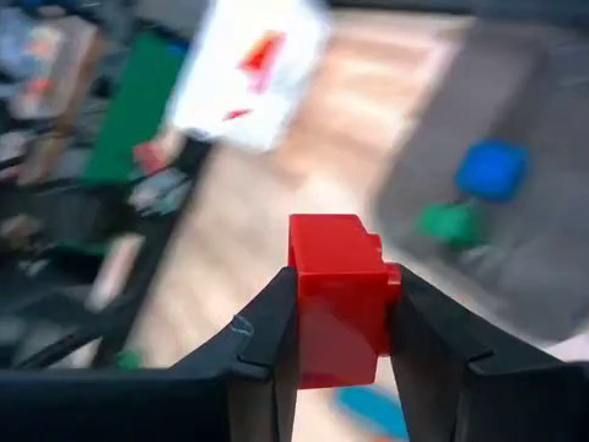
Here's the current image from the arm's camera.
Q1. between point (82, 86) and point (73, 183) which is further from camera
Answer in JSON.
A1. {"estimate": "point (82, 86)"}

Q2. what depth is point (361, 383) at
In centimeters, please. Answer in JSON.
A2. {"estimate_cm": 10}

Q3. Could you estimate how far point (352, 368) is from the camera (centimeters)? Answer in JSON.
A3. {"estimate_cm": 10}

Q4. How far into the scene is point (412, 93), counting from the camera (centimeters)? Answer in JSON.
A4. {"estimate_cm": 36}

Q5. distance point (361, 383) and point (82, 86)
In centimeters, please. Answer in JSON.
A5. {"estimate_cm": 190}

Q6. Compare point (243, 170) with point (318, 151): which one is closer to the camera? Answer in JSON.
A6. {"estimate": "point (318, 151)"}

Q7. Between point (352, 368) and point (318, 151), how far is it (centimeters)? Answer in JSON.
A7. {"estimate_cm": 35}

